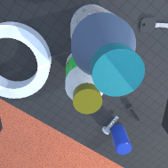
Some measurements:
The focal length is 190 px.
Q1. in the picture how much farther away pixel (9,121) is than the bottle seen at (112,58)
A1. 100.2 cm

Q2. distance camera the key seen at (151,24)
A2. 25.9 cm

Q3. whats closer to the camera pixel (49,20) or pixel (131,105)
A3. Pixel (49,20)

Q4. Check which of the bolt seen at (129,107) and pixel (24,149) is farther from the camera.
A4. Pixel (24,149)

